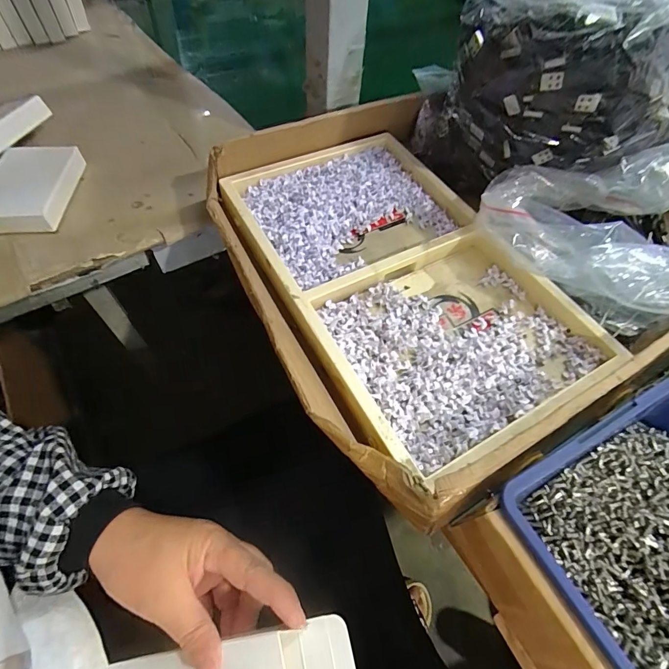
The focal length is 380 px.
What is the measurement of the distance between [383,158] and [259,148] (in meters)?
0.130

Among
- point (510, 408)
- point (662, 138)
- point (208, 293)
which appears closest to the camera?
point (510, 408)

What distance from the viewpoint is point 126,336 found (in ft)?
1.726

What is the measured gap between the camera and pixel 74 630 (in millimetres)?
259

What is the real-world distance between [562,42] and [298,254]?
0.790 ft

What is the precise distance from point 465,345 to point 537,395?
0.061 meters

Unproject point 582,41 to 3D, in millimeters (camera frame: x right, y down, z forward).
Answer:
(170, -201, 260)

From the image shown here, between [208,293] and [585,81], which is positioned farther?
[208,293]

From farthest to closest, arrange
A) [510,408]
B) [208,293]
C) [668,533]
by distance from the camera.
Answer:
[208,293] → [510,408] → [668,533]

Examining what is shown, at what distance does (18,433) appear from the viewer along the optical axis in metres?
0.277

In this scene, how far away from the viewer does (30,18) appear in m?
0.597

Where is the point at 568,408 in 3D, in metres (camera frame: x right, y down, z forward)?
(0.137, 0.043, 0.222)

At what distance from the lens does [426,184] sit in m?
0.383

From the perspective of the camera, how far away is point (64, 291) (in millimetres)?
344

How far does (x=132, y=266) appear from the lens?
36.7 cm

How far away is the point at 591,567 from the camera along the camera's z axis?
0.625ft

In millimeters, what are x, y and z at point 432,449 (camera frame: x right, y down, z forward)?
(64, 75, 246)

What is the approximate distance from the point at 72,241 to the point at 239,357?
0.869m

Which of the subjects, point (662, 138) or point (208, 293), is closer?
point (662, 138)

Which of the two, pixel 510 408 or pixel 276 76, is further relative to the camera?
pixel 276 76

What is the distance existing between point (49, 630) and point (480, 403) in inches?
12.90

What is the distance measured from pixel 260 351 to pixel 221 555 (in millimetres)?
999

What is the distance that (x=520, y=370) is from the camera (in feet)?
0.924
